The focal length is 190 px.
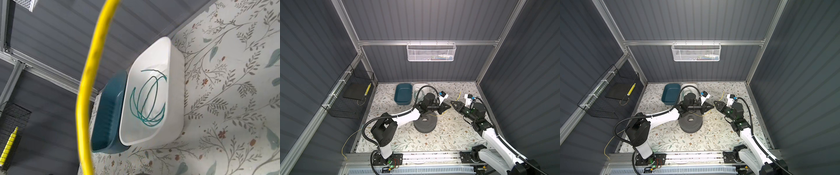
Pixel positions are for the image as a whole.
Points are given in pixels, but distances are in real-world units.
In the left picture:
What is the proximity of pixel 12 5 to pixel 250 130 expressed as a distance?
720mm

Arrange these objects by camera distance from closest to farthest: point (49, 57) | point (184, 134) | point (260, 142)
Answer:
point (260, 142)
point (184, 134)
point (49, 57)

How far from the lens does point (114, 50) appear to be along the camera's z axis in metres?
0.717

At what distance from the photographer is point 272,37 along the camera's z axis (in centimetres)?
33.1

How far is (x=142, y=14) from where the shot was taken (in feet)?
1.903

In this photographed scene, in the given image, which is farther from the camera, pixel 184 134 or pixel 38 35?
pixel 38 35

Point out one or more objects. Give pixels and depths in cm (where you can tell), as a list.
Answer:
- green cable [148, 101]
- yellow cable [89, 75]
- white tub [173, 54]: 43.4 cm

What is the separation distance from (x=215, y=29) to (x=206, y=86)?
0.411ft

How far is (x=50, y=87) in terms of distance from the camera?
84.6 centimetres

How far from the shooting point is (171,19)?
0.590 m

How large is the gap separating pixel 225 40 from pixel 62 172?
746 mm

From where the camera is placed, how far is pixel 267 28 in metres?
0.345

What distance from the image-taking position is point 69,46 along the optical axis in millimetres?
719

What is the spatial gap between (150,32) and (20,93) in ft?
1.935

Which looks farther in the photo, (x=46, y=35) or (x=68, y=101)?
(x=68, y=101)

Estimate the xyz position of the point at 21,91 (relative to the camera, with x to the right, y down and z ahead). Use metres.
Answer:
(-0.520, 0.015, 0.756)

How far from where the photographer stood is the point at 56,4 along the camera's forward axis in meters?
0.574

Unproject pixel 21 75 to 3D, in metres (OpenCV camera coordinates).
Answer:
(-0.530, -0.049, 0.781)
